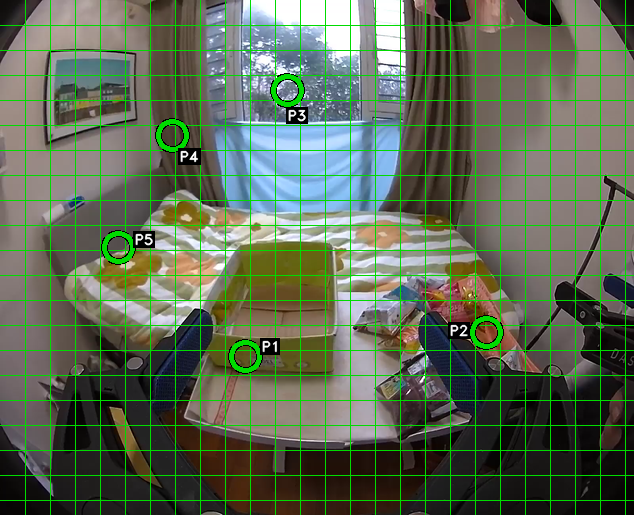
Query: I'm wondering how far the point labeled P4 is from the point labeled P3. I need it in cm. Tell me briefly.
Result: Going straight from the point labeled P3 to the point labeled P4 covers 86.5 cm.
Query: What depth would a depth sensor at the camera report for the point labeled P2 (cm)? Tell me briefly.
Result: The distance between the lens and the point labeled P2 is 45.4 cm.
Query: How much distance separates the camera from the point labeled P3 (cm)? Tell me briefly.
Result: From the lens, the point labeled P3 is about 143.8 cm away.
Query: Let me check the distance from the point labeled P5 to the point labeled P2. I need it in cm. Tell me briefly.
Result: The point labeled P5 and the point labeled P2 are 158.4 cm apart.
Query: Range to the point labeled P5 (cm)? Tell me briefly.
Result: Relative to the camera, the point labeled P5 sits at a depth of 99.4 cm.
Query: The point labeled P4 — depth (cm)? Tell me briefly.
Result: The estimated depth of the point labeled P4 from the camera is 136.6 cm.
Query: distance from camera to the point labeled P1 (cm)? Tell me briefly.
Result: Along the camera's viewing axis, the point labeled P1 is 39.0 cm out.
